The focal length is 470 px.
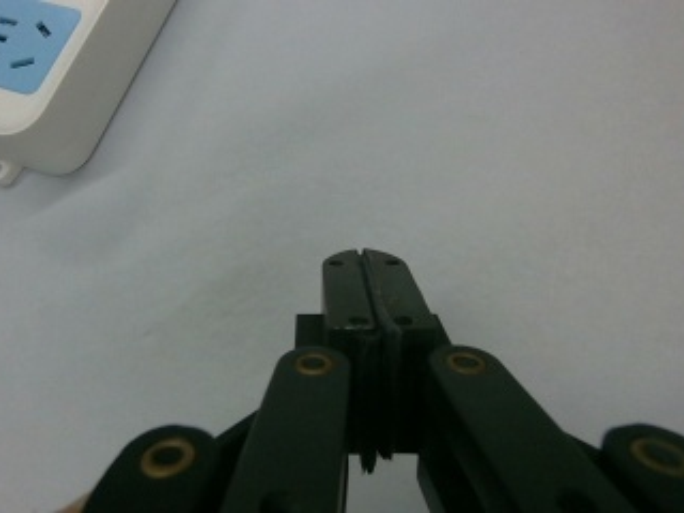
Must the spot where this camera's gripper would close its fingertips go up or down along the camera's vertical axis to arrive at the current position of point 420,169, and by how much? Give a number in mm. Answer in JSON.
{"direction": "up", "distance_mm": 37}

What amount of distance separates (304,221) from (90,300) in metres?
0.075

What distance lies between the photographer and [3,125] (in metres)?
0.137

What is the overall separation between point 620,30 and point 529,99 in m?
0.045

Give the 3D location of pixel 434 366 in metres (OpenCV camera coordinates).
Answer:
(0.014, 0.017, 0.072)

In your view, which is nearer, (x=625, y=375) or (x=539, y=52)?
(x=625, y=375)

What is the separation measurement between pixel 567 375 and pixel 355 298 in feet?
0.265

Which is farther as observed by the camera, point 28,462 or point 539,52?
point 539,52

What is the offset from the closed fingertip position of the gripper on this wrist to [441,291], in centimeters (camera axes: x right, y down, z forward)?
(2.6, 0.3, 3.0)

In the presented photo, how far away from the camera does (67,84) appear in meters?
0.144

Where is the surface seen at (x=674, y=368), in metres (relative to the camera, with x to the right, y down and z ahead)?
(0.094, 0.032, 0.134)

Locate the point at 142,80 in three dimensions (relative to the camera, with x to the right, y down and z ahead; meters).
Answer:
(-0.077, -0.068, 0.175)

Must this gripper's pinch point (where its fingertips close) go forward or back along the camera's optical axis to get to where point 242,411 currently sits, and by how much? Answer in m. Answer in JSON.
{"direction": "forward", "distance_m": 0.022}

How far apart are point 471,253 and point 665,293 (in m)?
0.057

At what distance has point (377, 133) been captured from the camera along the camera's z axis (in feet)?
0.531

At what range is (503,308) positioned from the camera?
0.142 meters

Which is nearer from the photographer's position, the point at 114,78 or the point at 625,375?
the point at 625,375

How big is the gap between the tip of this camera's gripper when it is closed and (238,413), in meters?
0.057

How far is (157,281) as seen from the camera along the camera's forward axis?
14.9cm

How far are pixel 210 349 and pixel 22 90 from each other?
0.329ft

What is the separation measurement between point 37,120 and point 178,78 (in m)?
0.054

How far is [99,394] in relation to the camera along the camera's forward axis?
139mm

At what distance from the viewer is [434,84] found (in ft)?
0.548

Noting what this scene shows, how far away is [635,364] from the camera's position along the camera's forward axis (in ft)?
0.443

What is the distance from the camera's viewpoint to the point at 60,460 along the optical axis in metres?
0.133
